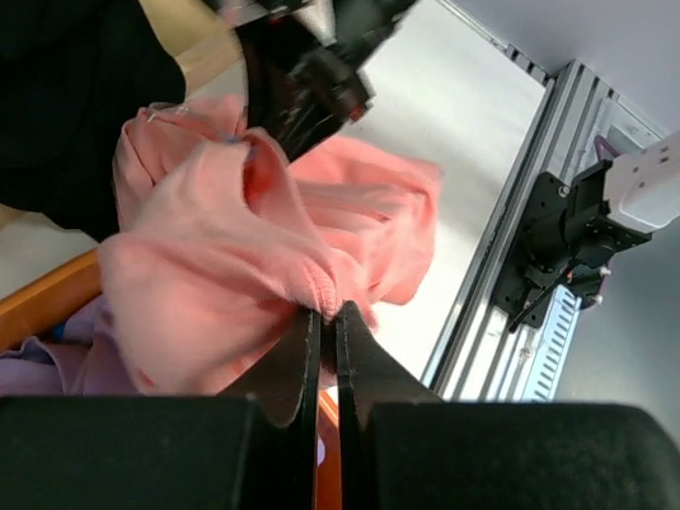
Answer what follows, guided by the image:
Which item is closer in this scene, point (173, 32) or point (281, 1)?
point (281, 1)

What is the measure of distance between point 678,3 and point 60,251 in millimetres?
741

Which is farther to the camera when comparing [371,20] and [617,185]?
[617,185]

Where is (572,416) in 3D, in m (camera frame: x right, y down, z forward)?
(0.016, 0.011, 0.034)

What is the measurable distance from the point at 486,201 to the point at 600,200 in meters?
0.149

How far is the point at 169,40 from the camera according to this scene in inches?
19.44

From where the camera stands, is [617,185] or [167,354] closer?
[167,354]

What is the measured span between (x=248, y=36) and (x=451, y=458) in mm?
281

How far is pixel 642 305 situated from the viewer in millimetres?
648

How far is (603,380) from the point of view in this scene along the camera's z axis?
1.947ft

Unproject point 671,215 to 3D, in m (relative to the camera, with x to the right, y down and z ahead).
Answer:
(0.288, -0.034, 0.425)

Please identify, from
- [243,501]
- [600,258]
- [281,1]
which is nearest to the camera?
[243,501]

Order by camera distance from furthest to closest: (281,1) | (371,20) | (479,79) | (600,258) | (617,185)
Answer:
(479,79), (600,258), (617,185), (371,20), (281,1)

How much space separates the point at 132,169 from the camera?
38.6cm

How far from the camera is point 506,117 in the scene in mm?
647

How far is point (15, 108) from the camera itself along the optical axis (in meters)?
0.316

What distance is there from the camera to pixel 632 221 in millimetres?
449

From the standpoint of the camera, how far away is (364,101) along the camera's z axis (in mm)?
322

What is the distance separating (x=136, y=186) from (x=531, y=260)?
0.434 m

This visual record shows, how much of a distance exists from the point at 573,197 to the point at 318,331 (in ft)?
1.528

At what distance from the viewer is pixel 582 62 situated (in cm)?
71.7

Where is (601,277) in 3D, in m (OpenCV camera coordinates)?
(0.325, 0.028, 0.611)

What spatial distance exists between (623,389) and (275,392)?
2.127 feet
